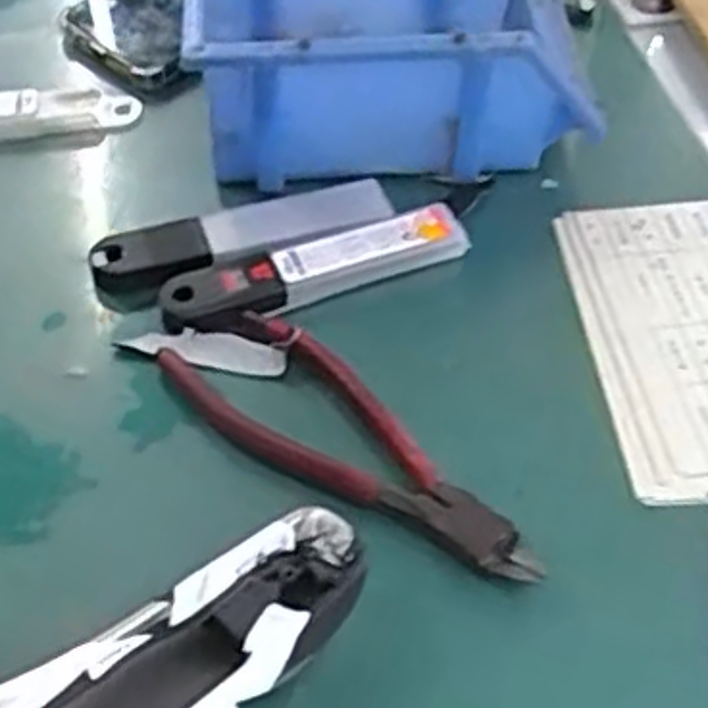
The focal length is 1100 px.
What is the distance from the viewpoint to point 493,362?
17.22 inches

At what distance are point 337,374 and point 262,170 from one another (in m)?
0.120

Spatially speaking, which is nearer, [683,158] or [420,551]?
[420,551]

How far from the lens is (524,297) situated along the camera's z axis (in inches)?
18.26

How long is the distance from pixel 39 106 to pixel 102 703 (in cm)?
30.6

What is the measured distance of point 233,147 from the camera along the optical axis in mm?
481

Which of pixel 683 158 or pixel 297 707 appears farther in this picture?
pixel 683 158

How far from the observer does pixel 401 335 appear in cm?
44.2

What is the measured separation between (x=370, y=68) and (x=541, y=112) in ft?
0.253

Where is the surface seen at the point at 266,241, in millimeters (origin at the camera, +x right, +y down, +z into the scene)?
(-37, -47, 459)

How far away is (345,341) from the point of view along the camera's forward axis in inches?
17.19

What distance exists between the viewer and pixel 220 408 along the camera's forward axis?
1.353ft

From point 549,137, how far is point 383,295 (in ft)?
0.340

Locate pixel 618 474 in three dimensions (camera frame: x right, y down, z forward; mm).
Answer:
(93, 43, 405)

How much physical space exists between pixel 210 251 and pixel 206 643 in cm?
18.2

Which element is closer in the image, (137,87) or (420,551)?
(420,551)

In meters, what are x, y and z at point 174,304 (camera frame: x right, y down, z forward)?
(-0.073, -0.020, 0.438)

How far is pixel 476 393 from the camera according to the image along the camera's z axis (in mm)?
426

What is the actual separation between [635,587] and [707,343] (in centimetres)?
11.7

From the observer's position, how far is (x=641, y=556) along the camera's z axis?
381mm

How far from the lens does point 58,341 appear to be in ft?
1.855
